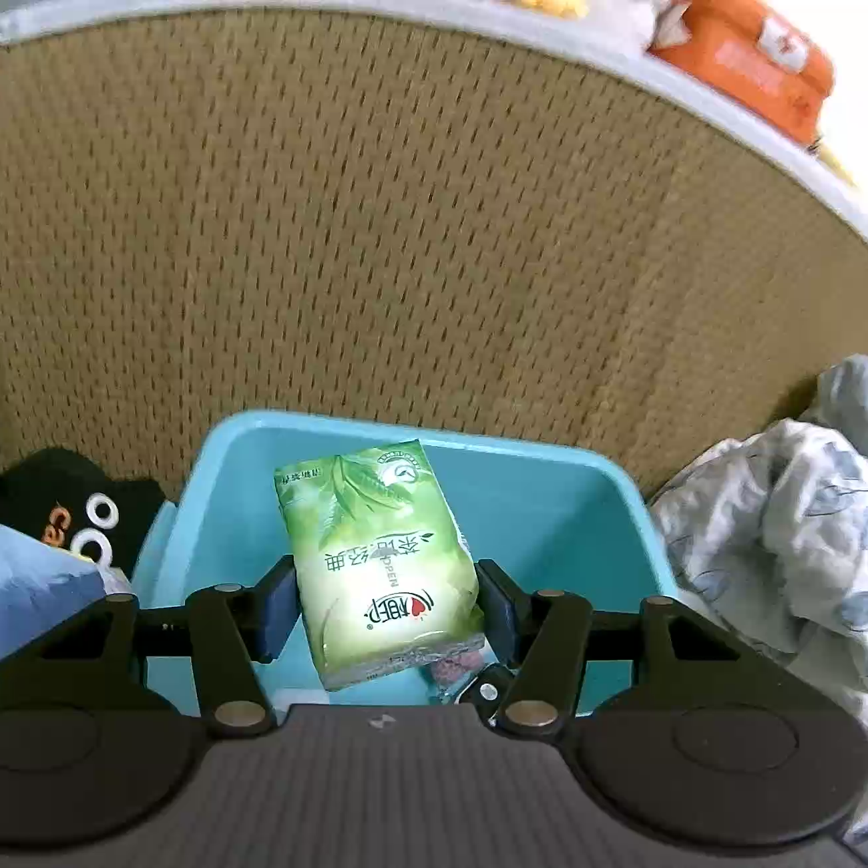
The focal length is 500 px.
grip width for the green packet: 47 millimeters.
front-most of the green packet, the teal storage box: The green packet.
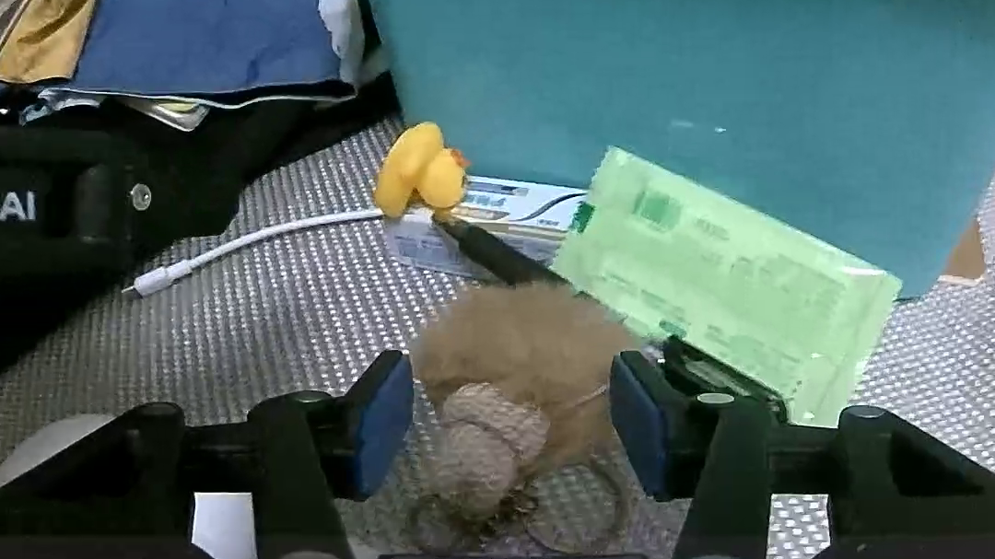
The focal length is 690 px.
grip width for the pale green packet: 45 millimeters.
